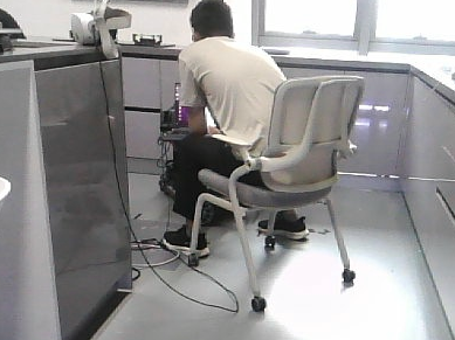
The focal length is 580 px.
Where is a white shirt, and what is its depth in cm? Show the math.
Location: (232, 77)
Edges: (211, 115), (256, 48)
Apparent size = √((256 - 211)² + (115 - 48)²) = 81 px
Real size ≈ 31.9 cm
Depth = focal length · real size / apparent size = 580 · 31.9 / 81 = 228.4 cm
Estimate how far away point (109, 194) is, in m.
1.983
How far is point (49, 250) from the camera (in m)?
1.584
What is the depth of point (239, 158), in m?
2.205
